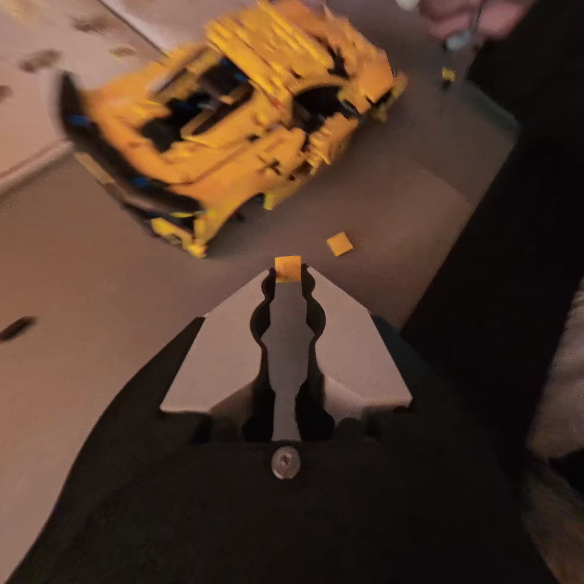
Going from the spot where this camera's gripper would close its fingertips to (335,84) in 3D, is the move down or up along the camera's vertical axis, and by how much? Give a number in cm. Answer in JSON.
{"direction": "up", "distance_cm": 13.3}

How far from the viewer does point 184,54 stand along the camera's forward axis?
169mm

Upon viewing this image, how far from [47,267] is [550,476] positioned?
1.108 ft

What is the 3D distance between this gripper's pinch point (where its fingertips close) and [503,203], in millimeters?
230

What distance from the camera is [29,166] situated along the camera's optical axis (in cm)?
16.9

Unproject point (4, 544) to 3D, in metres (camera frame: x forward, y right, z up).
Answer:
(0.123, -0.145, -0.127)

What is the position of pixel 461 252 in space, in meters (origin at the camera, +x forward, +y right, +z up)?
(0.218, 0.150, 0.035)

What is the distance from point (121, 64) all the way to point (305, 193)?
0.576ft

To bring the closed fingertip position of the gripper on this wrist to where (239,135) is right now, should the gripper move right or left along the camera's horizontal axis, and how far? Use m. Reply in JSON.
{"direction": "left", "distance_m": 0.032}

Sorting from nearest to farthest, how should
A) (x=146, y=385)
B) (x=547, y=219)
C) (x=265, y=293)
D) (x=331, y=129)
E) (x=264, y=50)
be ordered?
(x=146, y=385)
(x=265, y=293)
(x=264, y=50)
(x=331, y=129)
(x=547, y=219)

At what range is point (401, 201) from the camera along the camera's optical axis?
0.760 feet

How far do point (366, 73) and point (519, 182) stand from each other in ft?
0.610

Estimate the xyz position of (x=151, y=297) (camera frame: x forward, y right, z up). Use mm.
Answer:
(167, -96, -3)

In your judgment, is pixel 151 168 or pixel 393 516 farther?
pixel 151 168

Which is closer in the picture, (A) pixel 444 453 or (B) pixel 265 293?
(A) pixel 444 453

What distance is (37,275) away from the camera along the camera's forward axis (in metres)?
0.157

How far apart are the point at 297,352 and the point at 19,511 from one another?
16.9cm

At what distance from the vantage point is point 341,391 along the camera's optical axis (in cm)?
6.8

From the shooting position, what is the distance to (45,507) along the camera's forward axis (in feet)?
0.426

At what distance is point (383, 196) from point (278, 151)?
0.380ft

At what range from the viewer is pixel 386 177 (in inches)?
9.30

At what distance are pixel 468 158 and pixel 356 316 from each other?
28.4cm

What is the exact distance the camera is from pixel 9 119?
17.4 centimetres

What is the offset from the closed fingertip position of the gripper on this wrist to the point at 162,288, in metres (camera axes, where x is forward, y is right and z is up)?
(0.018, -0.090, -0.012)

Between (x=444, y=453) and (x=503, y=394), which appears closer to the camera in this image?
(x=444, y=453)

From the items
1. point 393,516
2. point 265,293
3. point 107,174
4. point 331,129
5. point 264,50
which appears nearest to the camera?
point 393,516

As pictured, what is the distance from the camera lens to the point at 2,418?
0.446 feet
